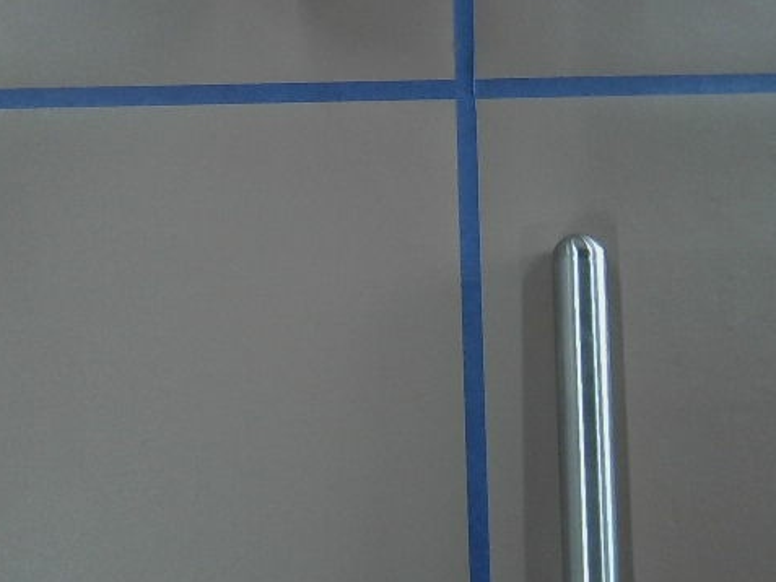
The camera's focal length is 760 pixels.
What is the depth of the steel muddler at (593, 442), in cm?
33.9
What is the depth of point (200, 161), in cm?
37.0
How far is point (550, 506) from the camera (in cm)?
36.3
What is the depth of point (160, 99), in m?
0.371
